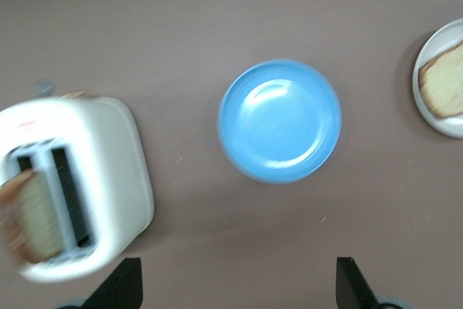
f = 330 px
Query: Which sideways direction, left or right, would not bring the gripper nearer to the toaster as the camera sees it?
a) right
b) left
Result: a
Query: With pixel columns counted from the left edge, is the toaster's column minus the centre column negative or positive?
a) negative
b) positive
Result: a
